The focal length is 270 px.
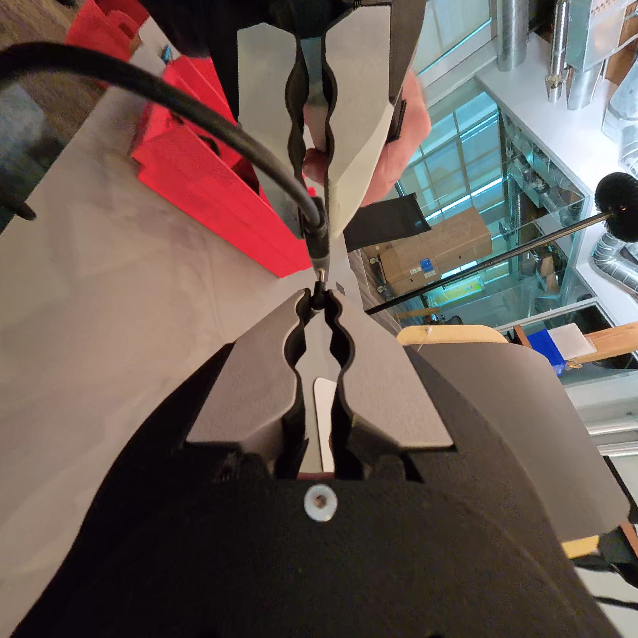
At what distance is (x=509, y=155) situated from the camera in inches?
186.95

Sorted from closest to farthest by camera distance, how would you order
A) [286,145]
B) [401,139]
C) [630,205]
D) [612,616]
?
[286,145]
[401,139]
[630,205]
[612,616]

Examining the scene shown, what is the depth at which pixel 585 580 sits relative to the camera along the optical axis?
2868 millimetres

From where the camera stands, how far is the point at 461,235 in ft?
11.943

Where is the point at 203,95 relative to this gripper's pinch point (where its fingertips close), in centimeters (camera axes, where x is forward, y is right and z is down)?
(26.0, -17.9, -32.9)

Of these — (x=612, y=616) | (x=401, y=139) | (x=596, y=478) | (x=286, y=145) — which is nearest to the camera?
(x=286, y=145)

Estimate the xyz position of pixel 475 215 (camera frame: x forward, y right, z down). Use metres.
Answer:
(3.668, 2.138, -1.418)

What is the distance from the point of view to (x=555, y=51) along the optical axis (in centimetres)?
280.1

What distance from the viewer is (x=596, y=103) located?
9.358 feet

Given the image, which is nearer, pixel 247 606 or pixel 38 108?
pixel 247 606

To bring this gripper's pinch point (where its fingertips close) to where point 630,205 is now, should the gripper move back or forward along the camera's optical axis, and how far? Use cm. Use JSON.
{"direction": "forward", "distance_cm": 126.2}

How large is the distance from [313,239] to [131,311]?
24.4cm

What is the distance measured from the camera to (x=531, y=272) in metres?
4.966

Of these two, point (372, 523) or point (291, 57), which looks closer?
point (372, 523)

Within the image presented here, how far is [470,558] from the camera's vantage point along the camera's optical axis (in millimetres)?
43

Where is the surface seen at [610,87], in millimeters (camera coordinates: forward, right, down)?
(2829, 3082, -2447)

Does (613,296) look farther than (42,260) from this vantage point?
Yes

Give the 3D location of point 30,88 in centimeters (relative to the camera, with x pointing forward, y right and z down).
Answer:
(94.1, -101.4, -81.0)

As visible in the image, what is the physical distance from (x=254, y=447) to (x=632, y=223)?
226.2cm

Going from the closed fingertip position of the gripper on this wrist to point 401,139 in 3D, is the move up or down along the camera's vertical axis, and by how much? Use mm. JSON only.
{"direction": "up", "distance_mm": 82}

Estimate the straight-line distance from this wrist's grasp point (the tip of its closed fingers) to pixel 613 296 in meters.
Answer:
4.625

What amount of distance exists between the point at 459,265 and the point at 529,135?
66.30 inches

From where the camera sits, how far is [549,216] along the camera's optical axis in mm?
3623

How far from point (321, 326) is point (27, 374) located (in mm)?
467

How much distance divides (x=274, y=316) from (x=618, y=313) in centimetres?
458.5

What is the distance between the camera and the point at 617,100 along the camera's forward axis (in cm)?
241.2

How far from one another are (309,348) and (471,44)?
18.936ft
